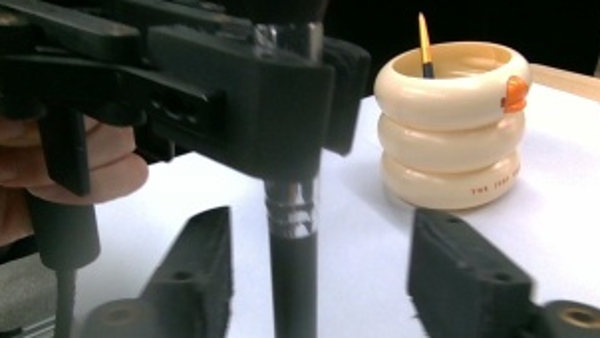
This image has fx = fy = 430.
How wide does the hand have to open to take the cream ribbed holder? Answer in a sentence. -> A grasp on the cream ribbed holder requires a jaw opening of about 9.5 cm.
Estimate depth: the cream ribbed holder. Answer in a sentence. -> The distance between the lens and the cream ribbed holder is 26.7 cm.
